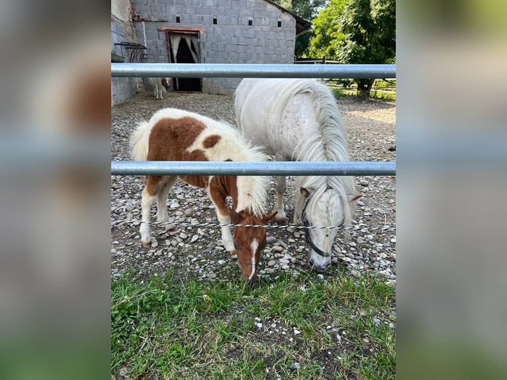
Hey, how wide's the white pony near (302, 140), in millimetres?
364
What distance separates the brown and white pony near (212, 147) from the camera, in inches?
68.2
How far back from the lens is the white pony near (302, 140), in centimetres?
167.3
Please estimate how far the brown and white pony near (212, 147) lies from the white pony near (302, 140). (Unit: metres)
0.437
